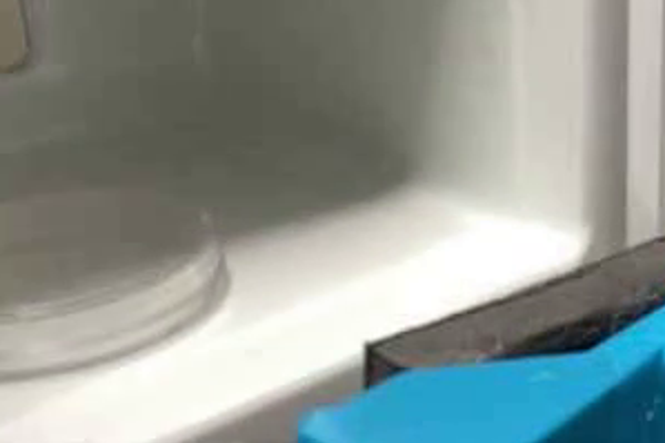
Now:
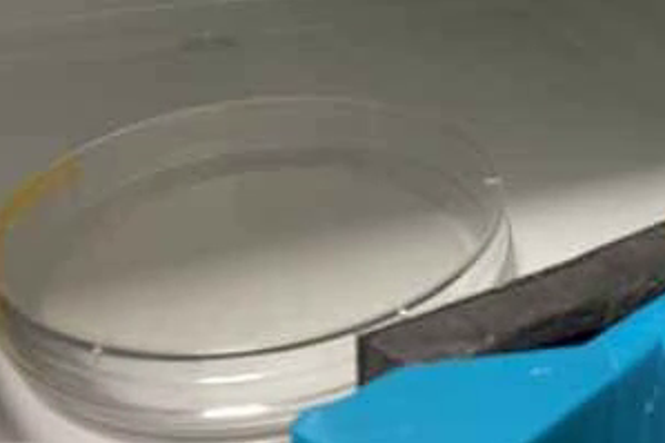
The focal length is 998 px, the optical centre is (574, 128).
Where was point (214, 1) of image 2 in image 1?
out of view
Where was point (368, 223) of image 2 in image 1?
[118, 267]
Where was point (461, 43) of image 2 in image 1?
[157, 164]
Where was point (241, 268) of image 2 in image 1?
[32, 303]
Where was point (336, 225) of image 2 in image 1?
[95, 271]
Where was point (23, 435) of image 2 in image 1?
out of view
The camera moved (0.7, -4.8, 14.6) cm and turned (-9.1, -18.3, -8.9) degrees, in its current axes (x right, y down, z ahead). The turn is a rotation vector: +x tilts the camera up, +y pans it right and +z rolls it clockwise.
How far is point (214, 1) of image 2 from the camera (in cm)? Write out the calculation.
Match in image 1: out of view, so can't triangulate
Depth by eye ≈ 36.5 cm
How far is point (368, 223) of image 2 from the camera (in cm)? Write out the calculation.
Match in image 1: (118, 267)
Lens distortion: small
Corrected for the turn = (118, 267) rotated by (9.1, 18.3, 8.9) degrees = (463, 60)
Disparity in y = 60 − 223 = -163 px
Pixels from centre = 60 − 128 = -68 px
Depth = (focal length × move down − pixels from centre × move ahead) ÷ disparity = (998 × (-4.8) − (-68) × 14.6) ÷ (-163) = (-4790.4 − (-992.8)) ÷ (-163) = -3797.6 ÷ (-163) = 23.3 cm
